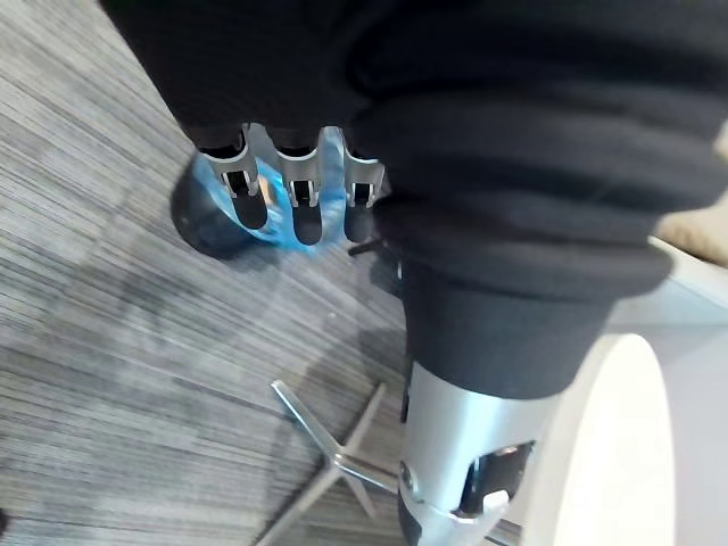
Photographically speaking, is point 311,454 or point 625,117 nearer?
point 625,117

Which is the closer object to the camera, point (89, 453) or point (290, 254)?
point (89, 453)

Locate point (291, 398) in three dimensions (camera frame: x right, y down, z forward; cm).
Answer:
(-16.1, 23.0, 68.9)

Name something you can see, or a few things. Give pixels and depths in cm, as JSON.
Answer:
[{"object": "bin", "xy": [215, 220], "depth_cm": 57.2}]

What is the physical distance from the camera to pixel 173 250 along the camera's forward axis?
56.3 centimetres

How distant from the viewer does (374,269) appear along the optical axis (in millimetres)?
851

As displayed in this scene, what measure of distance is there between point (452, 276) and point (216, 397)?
0.65 metres

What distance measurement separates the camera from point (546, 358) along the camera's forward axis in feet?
0.21

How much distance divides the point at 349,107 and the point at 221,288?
24.20 inches

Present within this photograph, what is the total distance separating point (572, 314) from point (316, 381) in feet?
2.36

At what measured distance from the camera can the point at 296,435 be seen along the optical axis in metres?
0.70

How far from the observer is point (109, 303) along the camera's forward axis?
0.51 m

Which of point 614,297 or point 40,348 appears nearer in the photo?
point 614,297

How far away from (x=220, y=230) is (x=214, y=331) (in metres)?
0.18

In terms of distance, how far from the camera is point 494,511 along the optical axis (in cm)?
9.2

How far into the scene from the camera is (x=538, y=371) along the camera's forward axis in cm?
6.7

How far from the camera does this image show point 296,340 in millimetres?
708

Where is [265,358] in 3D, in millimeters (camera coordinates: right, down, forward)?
(-206, 145, 665)
